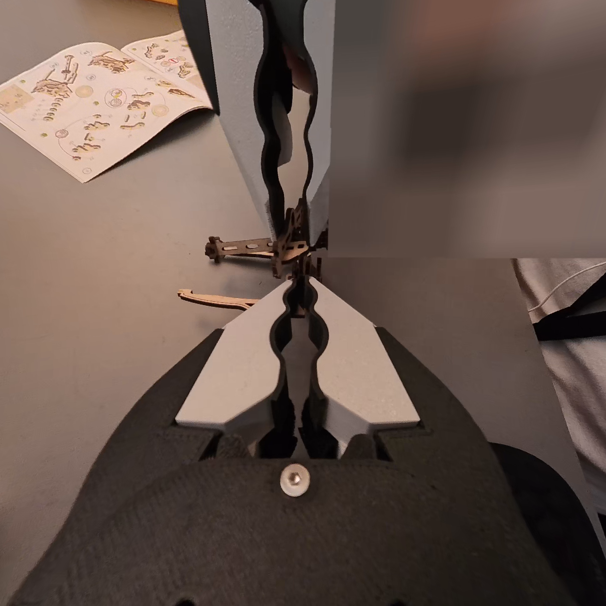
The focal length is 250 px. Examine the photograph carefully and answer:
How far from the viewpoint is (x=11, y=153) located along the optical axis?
0.206 metres

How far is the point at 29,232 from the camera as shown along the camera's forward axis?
0.180m

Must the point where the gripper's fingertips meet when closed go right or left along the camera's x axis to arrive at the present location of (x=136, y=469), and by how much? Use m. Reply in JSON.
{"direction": "left", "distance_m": 0.036}

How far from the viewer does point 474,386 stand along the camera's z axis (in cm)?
18.4

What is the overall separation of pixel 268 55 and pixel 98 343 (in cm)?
17.8

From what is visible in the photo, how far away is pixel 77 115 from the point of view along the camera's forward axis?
0.228m

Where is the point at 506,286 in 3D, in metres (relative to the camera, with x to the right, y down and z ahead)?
(0.183, -0.015, 0.229)

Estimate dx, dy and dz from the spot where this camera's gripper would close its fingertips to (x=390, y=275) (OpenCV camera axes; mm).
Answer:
(74, -9, 62)

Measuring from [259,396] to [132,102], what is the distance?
30.9 cm

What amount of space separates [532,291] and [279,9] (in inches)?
10.69

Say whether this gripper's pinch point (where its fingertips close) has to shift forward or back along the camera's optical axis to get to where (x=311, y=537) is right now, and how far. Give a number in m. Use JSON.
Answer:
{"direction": "back", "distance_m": 0.110}

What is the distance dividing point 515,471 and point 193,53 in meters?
0.272

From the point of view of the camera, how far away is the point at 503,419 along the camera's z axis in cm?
17.6

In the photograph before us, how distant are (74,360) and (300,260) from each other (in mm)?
147

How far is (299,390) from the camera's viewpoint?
16.4 centimetres

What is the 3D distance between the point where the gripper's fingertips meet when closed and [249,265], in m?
0.062

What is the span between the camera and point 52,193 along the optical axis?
197mm

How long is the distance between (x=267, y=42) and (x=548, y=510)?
0.879 ft

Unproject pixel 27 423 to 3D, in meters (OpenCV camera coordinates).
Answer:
(-0.146, 0.064, 0.135)

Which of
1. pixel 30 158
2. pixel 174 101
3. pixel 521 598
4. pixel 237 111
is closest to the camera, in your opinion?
pixel 521 598

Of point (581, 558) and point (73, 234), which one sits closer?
point (581, 558)

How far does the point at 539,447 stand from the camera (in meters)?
0.172

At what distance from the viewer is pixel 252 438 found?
71mm

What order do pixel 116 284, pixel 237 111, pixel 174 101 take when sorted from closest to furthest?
pixel 237 111 → pixel 116 284 → pixel 174 101

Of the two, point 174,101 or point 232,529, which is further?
point 174,101

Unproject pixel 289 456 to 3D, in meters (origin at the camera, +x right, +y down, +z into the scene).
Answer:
(-0.008, 0.089, 0.147)
